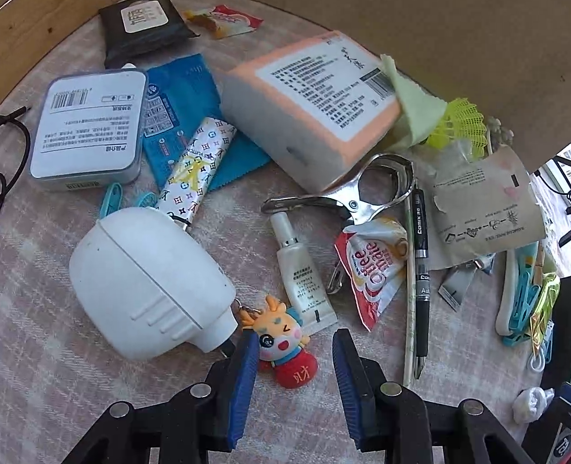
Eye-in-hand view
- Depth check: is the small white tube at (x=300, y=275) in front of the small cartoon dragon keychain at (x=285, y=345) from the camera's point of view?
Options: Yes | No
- No
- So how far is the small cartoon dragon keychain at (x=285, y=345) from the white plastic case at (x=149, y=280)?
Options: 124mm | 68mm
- 68mm
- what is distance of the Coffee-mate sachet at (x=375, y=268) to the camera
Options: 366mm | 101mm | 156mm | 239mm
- 156mm
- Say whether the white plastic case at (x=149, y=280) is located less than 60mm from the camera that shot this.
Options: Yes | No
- No
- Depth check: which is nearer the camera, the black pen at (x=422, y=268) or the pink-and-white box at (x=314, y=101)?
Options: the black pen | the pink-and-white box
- the pink-and-white box
